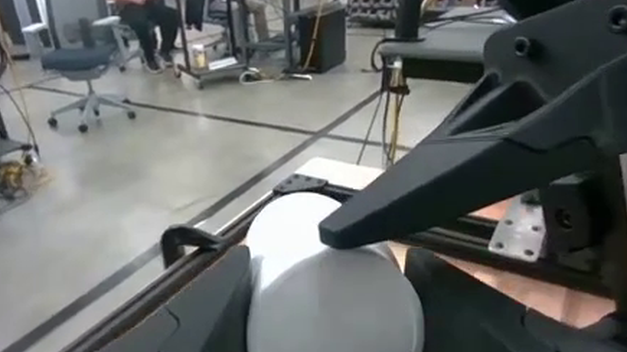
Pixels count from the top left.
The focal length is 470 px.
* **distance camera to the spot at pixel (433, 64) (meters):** 0.843
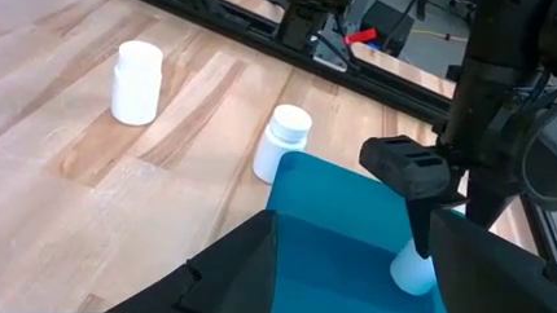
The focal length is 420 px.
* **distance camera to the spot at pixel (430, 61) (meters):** 2.990
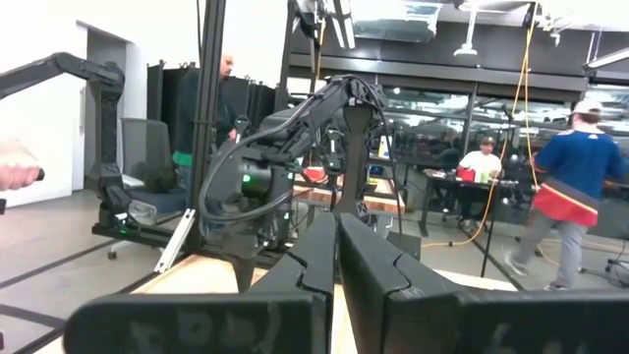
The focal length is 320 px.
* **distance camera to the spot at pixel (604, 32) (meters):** 3.682
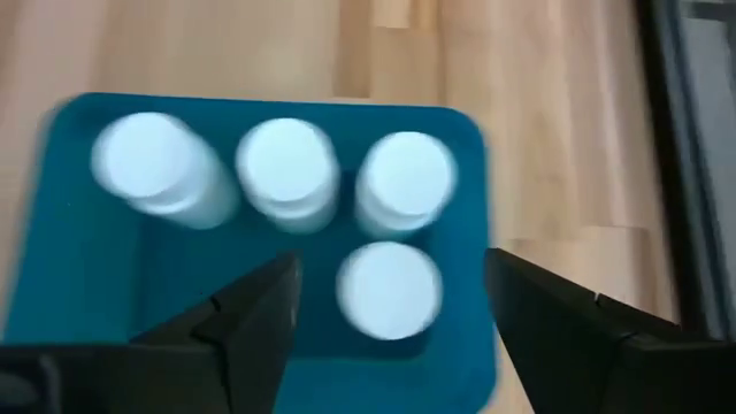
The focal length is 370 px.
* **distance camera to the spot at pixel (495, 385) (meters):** 0.140
